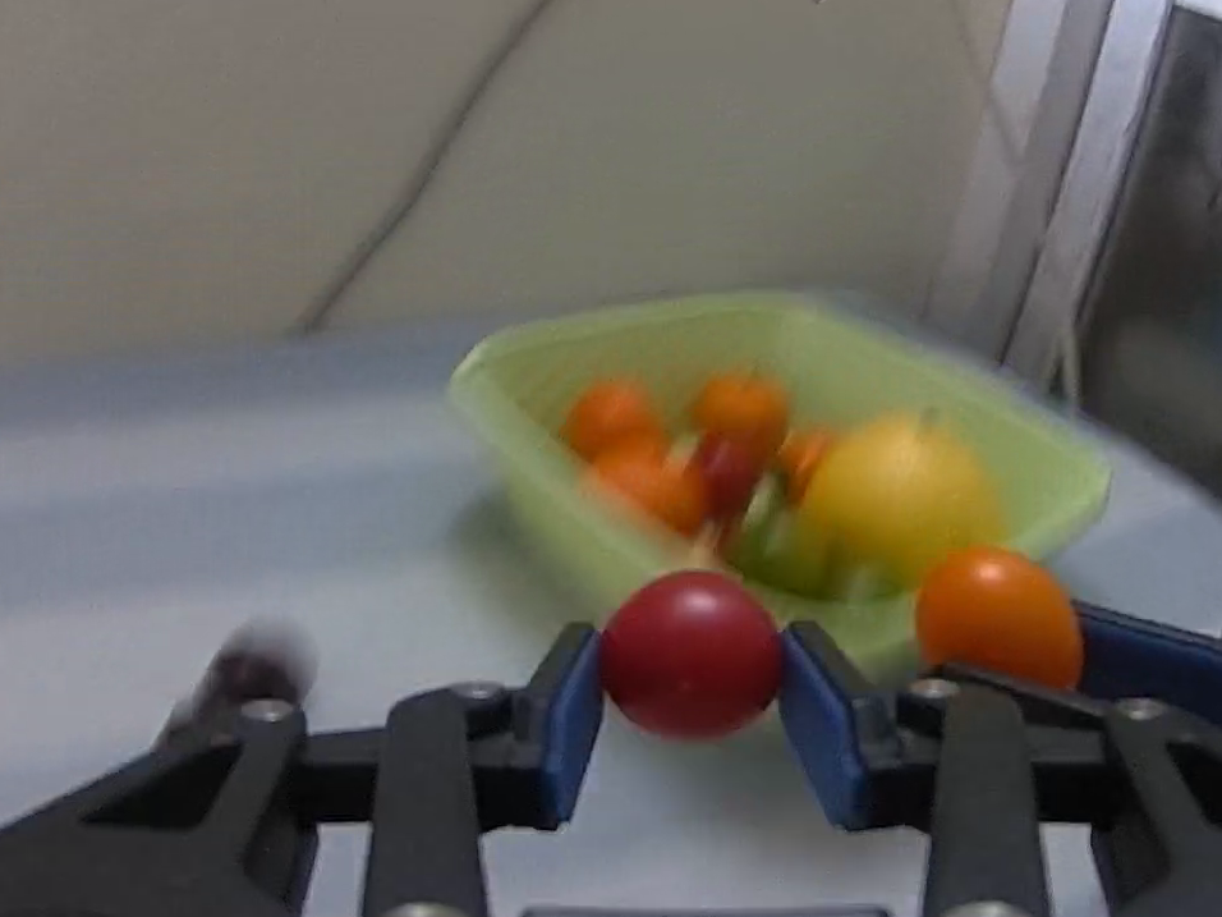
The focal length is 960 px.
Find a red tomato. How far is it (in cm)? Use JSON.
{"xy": [690, 655], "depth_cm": 13.8}
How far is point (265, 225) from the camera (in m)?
0.40
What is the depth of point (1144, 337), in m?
0.59
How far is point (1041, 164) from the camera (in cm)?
59.4
